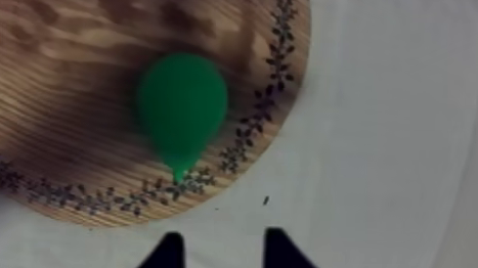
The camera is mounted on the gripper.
The board at [41, 81] would linger in the frame longest under a pan in which direction, left or right?
Options: right | left
left
Is it true that the part of the board at [41, 81] is anywhere but the left half of the image?
Options: no | yes
no
